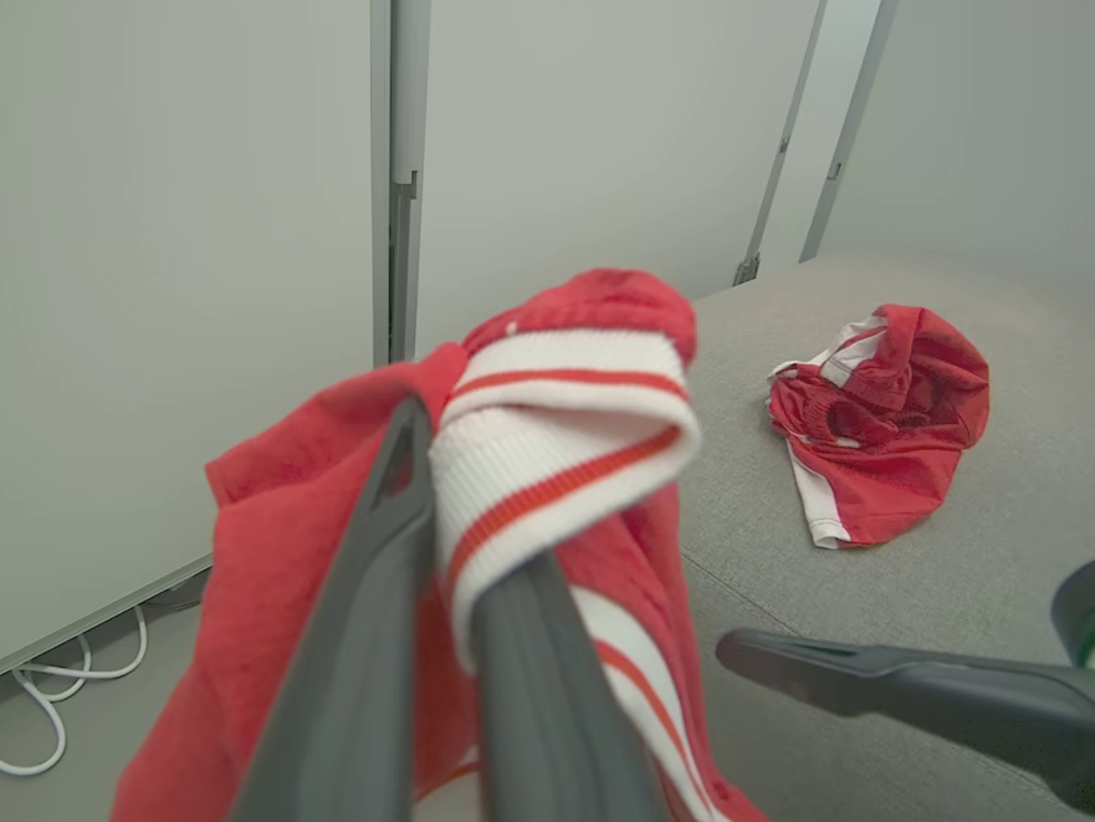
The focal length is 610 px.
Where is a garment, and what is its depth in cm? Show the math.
Pixel: (875, 406)
Opposite edges: (793, 474), (988, 365)
Apparent span = sqrt((988 - 793)**2 + (474 - 365)**2) = 223 px
Actual span ~ 15.8 cm
Distance = focal length * actual span / apparent span = 610 * 15.8 / 223 = 43.2 cm
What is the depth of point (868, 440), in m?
0.46
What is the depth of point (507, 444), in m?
0.08
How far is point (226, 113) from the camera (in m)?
0.56
